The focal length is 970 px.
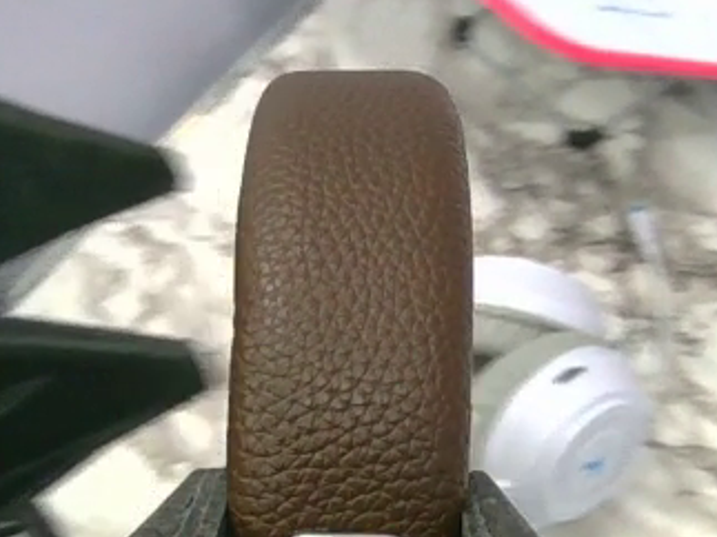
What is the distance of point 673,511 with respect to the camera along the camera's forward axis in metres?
0.490

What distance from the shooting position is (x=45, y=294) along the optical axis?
75.9 cm

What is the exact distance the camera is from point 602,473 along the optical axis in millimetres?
471

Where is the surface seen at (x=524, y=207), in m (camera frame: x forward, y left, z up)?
(0.623, -0.107, 0.038)

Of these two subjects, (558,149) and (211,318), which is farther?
(211,318)

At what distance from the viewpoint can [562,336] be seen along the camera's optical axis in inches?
18.43

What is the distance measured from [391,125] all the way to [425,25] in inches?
24.38

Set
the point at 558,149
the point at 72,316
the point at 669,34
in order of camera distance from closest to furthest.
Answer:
the point at 669,34, the point at 558,149, the point at 72,316

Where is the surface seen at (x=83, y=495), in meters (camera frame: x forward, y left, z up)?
(0.647, 0.187, -0.155)

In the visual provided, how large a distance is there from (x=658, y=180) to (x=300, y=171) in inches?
19.62

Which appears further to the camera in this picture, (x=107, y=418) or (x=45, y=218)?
(x=45, y=218)

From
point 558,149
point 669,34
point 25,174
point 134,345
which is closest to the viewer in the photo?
point 134,345

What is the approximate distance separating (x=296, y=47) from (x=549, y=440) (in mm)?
448

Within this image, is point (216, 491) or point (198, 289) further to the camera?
point (198, 289)

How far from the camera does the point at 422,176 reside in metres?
0.136

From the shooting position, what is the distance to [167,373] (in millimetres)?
213

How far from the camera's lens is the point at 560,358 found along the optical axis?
1.492 feet

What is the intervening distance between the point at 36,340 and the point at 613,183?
0.470m

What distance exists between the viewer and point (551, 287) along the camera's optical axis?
0.488 metres

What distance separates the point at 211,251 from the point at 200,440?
0.485ft

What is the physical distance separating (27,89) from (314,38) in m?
0.221

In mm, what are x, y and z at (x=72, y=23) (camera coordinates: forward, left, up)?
(740, 212, 180)

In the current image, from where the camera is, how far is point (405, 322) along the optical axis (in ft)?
0.411
